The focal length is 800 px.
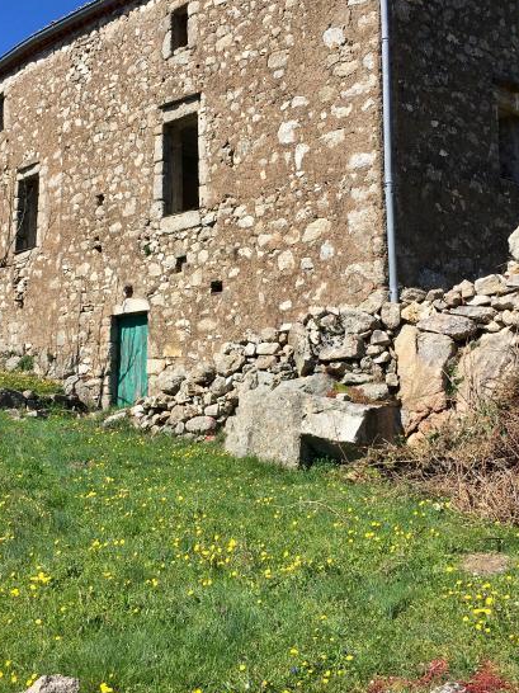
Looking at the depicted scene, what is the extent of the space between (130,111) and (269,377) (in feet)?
18.7

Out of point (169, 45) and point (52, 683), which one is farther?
point (169, 45)

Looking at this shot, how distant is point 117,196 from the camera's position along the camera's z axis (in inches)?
518

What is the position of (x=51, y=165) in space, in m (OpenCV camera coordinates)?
(-3.89, -3.38, 14.78)

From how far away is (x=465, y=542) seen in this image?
225 inches

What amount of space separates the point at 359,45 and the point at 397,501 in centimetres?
587

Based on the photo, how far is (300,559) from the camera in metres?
5.29

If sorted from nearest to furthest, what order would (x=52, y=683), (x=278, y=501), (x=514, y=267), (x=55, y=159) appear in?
(x=52, y=683) → (x=278, y=501) → (x=514, y=267) → (x=55, y=159)

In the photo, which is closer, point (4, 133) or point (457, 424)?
point (457, 424)

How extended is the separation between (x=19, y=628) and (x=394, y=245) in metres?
6.30

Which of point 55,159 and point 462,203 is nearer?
point 462,203

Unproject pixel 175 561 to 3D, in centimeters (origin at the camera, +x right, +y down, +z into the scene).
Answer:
(-56, 144, 536)

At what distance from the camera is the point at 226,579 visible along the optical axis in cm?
505

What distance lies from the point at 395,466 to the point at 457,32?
20.2 ft

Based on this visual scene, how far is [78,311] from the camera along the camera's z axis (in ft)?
45.0

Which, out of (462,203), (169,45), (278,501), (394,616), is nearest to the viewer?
(394,616)

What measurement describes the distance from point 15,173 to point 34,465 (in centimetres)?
962

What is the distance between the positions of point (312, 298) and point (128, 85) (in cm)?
563

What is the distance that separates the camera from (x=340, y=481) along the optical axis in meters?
7.65

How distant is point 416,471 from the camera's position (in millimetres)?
7713

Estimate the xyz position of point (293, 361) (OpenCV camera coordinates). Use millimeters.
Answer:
(421, 179, 9965)

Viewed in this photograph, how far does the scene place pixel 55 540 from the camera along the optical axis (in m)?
5.86

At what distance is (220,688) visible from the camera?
3.80 meters
